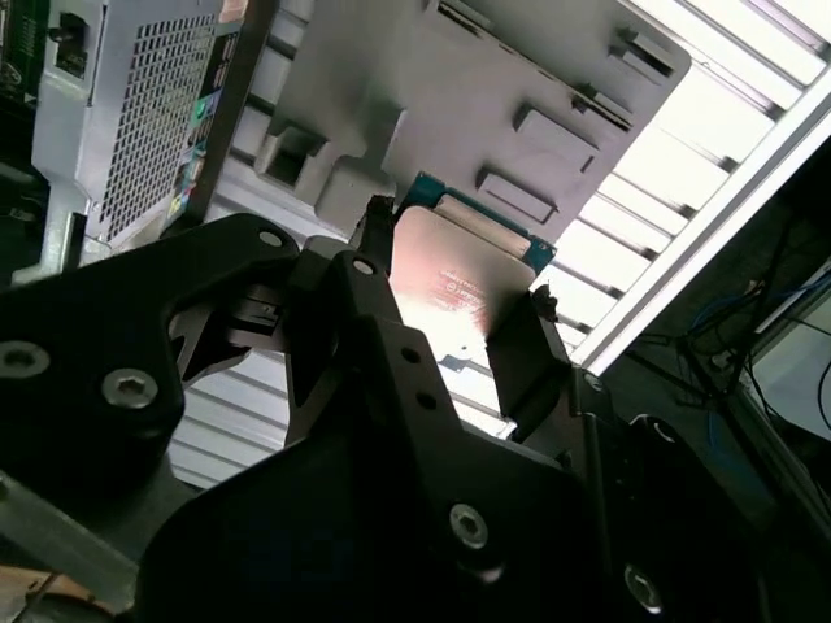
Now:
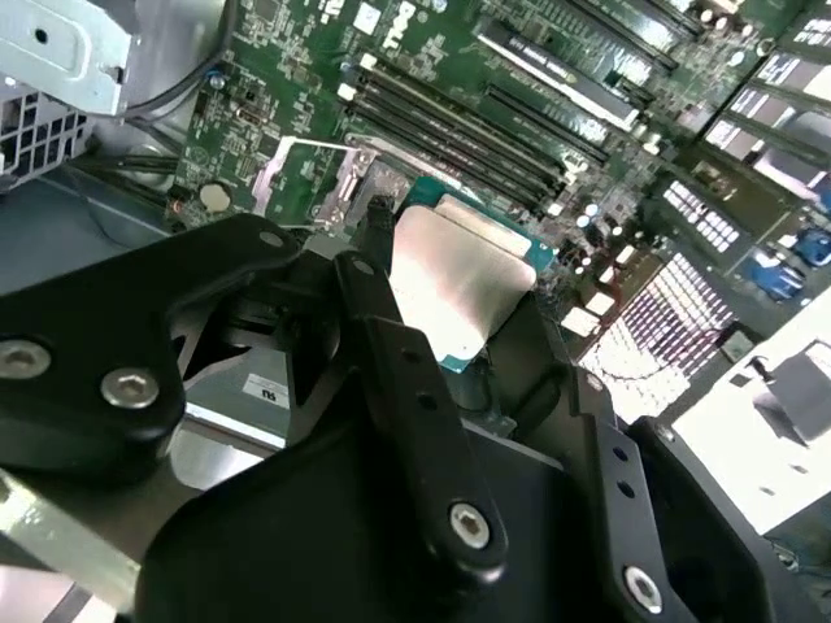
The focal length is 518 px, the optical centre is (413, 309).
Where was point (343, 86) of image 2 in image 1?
out of view
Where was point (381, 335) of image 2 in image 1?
on the gripper
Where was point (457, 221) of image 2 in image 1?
moved
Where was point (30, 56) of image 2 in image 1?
out of view
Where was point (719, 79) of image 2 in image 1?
out of view
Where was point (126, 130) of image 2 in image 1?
out of view
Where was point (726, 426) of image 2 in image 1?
hidden
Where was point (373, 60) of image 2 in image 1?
out of view
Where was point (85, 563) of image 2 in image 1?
on the gripper
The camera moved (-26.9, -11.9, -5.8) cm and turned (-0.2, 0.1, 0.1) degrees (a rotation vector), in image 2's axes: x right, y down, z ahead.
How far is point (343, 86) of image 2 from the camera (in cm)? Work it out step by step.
Match in image 1: out of view, so can't triangulate
Depth ≈ 29.4 cm
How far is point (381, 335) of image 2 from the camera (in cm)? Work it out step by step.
Match in image 1: it moves with the camera, so can't triangulate
Depth ≈ 8.7 cm
